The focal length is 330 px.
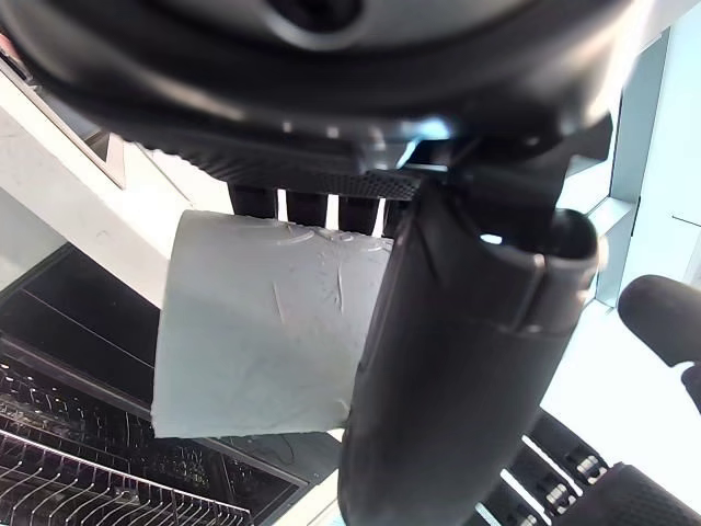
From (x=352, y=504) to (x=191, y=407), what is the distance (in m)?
0.049

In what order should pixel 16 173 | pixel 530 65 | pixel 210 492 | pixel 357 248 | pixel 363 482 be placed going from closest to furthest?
1. pixel 530 65
2. pixel 363 482
3. pixel 357 248
4. pixel 16 173
5. pixel 210 492

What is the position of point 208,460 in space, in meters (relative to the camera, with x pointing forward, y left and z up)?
(0.545, 0.254, -0.305)

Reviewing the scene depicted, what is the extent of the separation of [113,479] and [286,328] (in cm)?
53.2

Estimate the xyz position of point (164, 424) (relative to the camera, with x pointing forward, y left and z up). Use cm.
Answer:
(8.5, 5.1, -3.8)

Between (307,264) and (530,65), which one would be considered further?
(307,264)

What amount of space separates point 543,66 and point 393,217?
0.064 metres

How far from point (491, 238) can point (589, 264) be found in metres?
0.017

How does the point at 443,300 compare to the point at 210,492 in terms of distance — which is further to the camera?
the point at 210,492

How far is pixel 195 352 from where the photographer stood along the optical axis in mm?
87

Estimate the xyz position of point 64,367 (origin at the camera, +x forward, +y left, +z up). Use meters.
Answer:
(0.314, 0.284, -0.088)

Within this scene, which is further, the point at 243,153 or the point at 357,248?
the point at 357,248

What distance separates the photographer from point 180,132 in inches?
2.18

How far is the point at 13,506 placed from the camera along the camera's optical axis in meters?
0.371

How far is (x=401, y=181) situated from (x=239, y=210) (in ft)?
0.183

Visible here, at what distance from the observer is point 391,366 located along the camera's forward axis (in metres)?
0.070

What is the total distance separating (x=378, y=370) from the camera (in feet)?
0.241

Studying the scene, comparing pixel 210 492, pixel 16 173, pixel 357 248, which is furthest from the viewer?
pixel 210 492

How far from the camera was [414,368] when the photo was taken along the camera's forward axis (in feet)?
0.221

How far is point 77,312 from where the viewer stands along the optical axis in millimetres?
303

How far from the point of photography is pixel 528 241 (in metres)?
0.057

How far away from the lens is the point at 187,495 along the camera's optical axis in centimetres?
50.8
